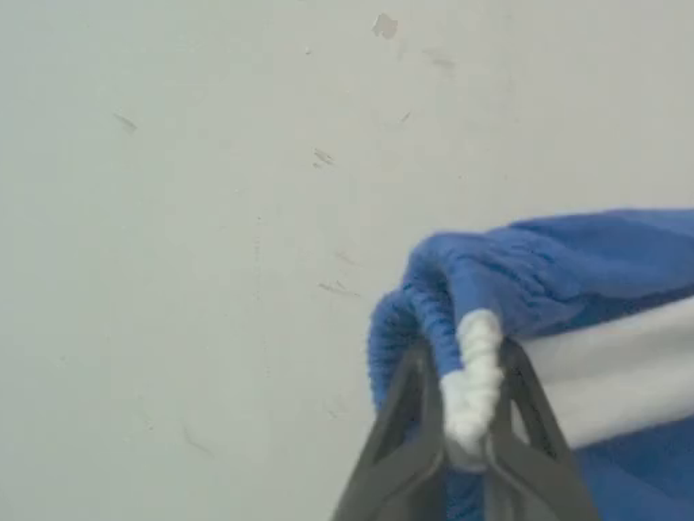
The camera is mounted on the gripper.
> What depth would a depth sensor at the camera report for the surface at (236, 395) in cm? Number only.
50
> What's the distance to the surface at (303, 159) from the camera position in cm? Number only.
50
> Please report the distance between the lens and the surface at (259, 157). [cm] Number only.
49
> The surface at (48, 514) from the surface at (259, 157), distance in cm? Number only.
28
> Measure how far the surface at (194, 228) and the surface at (236, 395) are from each other. [cm] Number only.
12
> Estimate the distance that separates the surface at (242, 380) and the surface at (176, 134). [cm] Number only.
18
> Find the distance between the surface at (48, 514) and the camera. [cm] Number only.
48
